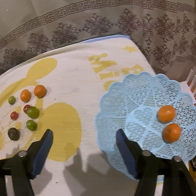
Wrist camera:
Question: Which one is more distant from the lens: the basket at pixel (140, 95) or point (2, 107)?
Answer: point (2, 107)

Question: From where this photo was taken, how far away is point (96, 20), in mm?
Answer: approx. 428 mm

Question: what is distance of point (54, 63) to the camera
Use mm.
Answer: approx. 411 mm

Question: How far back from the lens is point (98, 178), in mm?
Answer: approx. 179 mm

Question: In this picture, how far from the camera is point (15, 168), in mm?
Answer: approx. 49 mm

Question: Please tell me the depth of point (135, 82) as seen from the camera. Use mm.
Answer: approx. 240 mm

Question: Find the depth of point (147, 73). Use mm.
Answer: approx. 231 mm

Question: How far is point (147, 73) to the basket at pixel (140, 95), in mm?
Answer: approx. 53 mm

